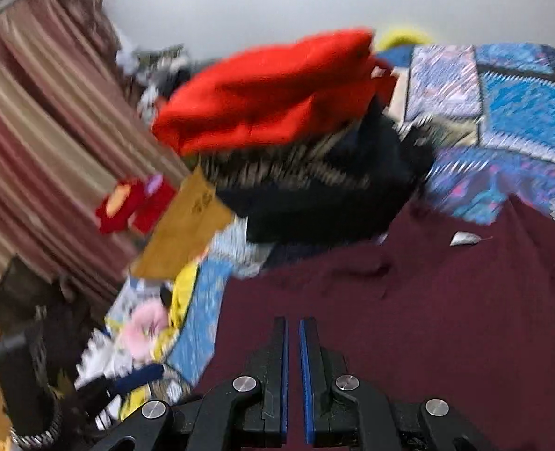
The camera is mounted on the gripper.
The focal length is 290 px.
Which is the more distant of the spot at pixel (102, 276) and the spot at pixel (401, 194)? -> spot at pixel (102, 276)
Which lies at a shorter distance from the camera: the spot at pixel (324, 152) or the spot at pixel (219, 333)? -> spot at pixel (324, 152)
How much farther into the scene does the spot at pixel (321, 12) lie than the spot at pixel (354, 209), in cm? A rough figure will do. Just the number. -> 83
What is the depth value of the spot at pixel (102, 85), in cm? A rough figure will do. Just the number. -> 152
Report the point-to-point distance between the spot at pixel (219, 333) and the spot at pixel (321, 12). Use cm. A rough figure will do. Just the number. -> 149
